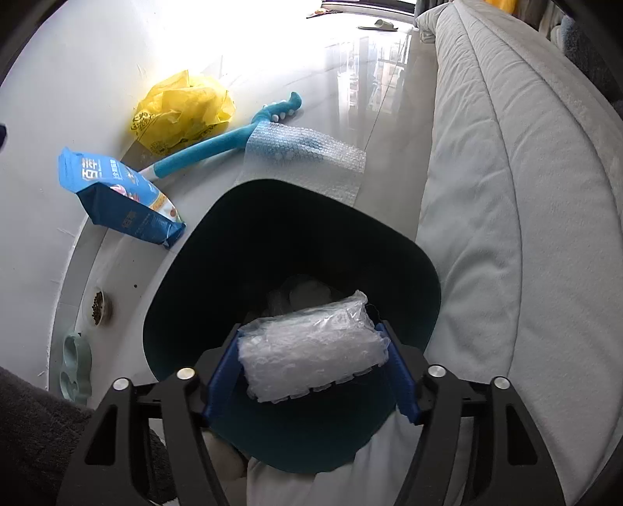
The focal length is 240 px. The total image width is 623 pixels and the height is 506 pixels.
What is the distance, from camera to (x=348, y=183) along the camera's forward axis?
522 mm

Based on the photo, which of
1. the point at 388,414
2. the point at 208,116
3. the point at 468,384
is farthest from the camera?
the point at 208,116

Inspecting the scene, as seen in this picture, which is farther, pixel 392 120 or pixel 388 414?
pixel 392 120

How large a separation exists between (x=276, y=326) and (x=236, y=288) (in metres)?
0.235

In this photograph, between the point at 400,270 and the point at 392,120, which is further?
the point at 392,120

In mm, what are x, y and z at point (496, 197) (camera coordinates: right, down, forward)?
(113, -40, 109)

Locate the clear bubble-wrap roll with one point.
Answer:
(312,346)

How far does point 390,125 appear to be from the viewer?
22.70 inches

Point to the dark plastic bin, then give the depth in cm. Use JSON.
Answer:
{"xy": [187, 280], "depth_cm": 21.5}

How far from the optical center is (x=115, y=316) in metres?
0.490

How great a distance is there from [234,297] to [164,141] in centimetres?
57.1

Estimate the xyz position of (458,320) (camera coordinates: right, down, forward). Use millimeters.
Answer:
(86, 34, 118)

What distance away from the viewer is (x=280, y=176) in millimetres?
545

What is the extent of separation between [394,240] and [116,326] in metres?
0.703

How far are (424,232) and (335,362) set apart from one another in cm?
20.5

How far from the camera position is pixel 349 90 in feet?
2.102

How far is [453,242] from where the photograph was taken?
6.02 inches

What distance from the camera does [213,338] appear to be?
30.0 centimetres

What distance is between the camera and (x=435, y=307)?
162 millimetres
